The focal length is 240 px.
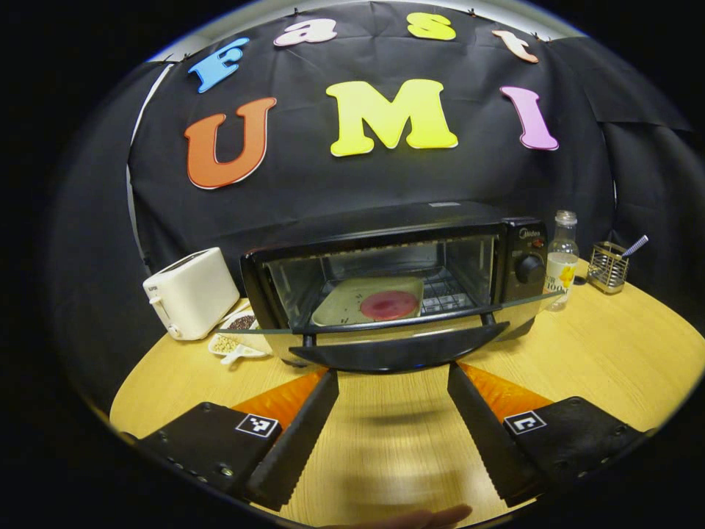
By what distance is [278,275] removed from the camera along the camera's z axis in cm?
25.0

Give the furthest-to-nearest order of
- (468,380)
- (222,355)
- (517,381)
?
(222,355), (517,381), (468,380)

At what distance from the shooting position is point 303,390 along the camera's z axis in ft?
0.360

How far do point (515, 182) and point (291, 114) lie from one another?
625mm

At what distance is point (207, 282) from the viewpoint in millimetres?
426

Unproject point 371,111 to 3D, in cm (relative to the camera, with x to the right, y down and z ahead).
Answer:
(2.7, -43.0, 46.5)

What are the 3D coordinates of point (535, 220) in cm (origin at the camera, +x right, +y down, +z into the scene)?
(17.5, -5.1, 17.3)

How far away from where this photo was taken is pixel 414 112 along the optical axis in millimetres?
457

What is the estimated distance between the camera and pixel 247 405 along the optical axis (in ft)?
0.290

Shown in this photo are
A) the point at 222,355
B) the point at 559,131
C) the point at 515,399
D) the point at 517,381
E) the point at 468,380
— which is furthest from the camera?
the point at 559,131

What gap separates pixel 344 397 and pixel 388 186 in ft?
1.586

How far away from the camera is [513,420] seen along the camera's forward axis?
5.3 cm

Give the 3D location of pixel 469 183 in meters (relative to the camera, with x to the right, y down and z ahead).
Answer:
(0.280, -0.232, 0.495)

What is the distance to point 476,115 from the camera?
1.437 feet

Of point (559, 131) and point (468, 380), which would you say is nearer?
point (468, 380)

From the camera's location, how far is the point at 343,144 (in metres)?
0.493

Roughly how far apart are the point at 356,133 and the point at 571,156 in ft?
2.218

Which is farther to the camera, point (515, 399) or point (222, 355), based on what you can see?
point (222, 355)

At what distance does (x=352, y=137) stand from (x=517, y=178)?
446 mm

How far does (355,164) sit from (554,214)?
23.60 inches

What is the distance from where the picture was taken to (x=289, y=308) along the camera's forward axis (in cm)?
26.4

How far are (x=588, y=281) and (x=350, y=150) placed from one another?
0.633 m

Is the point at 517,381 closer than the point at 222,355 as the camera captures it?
Yes
